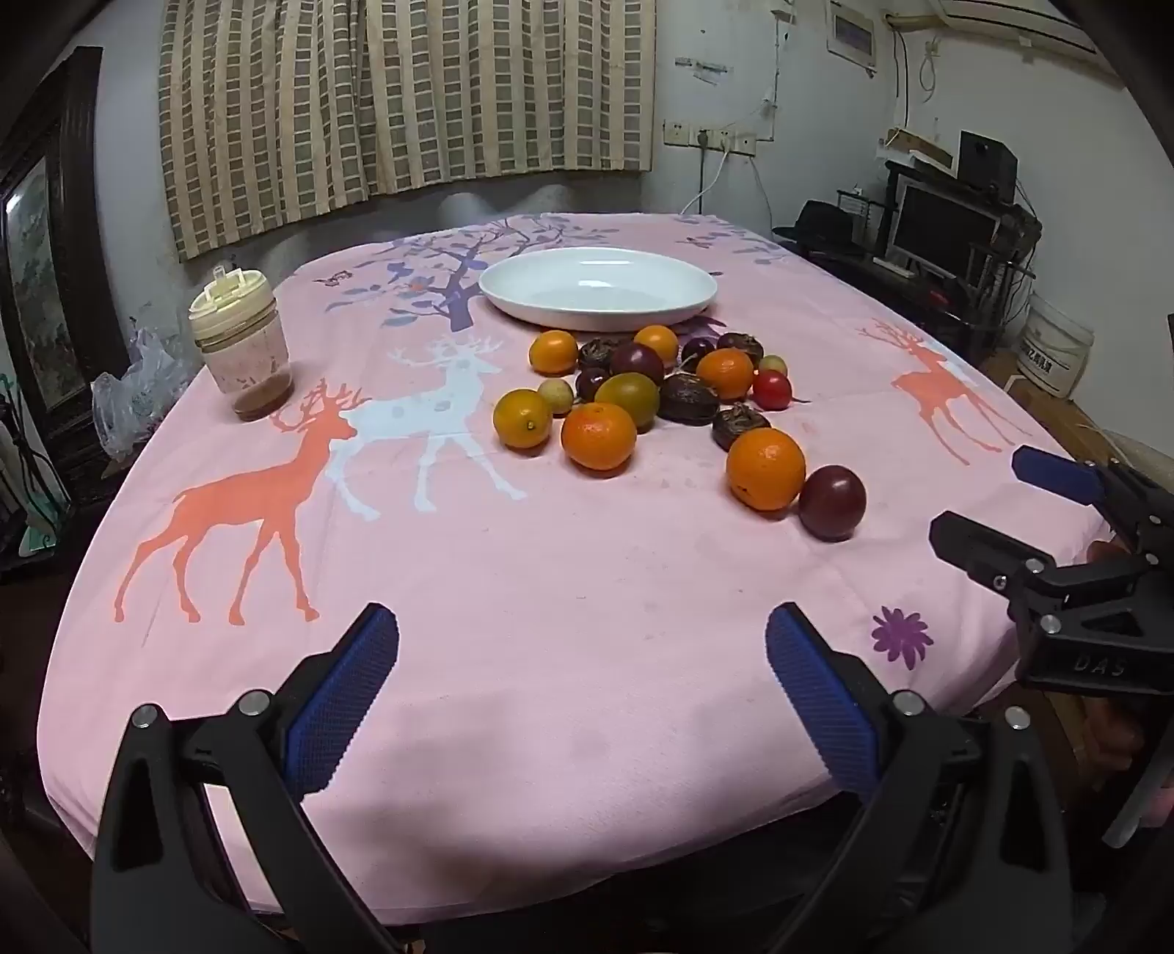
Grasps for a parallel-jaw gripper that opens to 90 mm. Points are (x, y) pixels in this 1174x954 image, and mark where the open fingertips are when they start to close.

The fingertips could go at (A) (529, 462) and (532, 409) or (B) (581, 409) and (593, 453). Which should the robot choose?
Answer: A

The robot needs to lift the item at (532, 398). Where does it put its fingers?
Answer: [[485, 436], [560, 423]]

